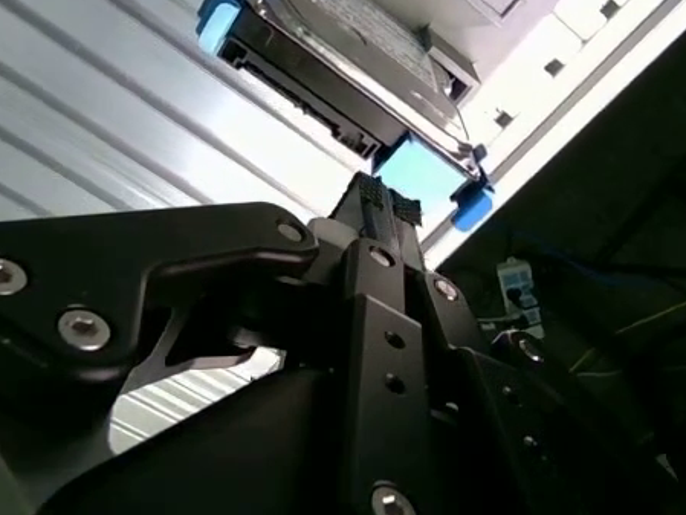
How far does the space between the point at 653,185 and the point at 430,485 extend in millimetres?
1348

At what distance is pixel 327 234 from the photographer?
132 millimetres

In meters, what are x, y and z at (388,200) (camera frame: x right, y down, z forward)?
(0.012, -0.015, 0.160)

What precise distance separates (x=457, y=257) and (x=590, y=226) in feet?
0.954

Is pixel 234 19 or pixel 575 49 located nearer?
pixel 234 19

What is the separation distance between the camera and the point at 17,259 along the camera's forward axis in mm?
75

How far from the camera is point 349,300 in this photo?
0.102m

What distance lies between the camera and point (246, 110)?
365 millimetres

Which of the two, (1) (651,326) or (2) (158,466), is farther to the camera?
(1) (651,326)

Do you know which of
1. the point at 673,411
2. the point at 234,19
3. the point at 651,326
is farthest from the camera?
the point at 673,411

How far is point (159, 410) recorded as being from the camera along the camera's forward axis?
0.513 meters

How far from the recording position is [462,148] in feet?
0.714

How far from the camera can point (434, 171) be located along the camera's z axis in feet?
0.689

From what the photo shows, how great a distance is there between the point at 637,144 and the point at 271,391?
1.296 metres

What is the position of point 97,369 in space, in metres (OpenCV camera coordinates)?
(-0.028, 0.013, 0.068)

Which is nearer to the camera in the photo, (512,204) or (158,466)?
(158,466)

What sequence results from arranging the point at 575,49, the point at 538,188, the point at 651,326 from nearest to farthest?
the point at 575,49
the point at 538,188
the point at 651,326

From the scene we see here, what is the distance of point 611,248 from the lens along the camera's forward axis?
133.4 cm

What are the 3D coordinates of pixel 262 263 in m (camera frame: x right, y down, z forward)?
(-0.014, 0.001, 0.104)

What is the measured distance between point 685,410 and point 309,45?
1.754m

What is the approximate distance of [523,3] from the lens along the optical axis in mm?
314

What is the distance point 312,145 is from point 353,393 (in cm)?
31.2

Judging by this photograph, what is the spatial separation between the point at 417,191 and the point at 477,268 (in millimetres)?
1213
